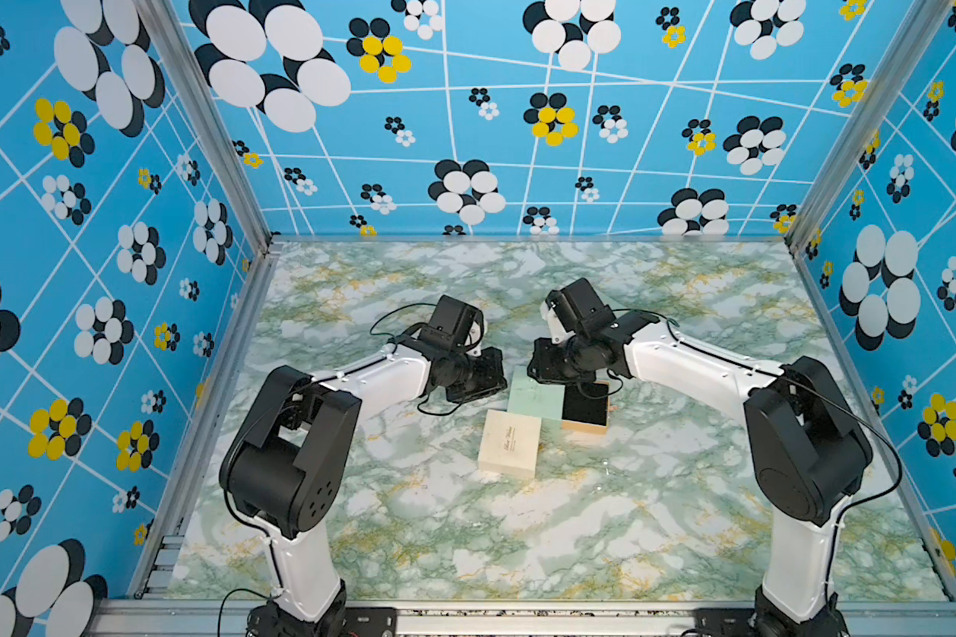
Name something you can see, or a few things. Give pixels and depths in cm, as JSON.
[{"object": "cream drawer jewelry box", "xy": [508, 442], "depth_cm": 89.4}]
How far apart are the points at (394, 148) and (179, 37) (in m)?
0.387
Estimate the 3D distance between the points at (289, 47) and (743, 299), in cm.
96.3
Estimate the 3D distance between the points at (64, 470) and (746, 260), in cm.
122.3
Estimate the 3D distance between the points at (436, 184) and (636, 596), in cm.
81.8
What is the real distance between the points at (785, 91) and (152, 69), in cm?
106.6
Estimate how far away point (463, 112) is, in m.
1.039
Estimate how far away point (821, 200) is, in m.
1.150
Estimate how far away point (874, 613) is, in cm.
77.9
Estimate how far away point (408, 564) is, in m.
0.814
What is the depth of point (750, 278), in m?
1.160
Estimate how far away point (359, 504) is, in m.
0.872
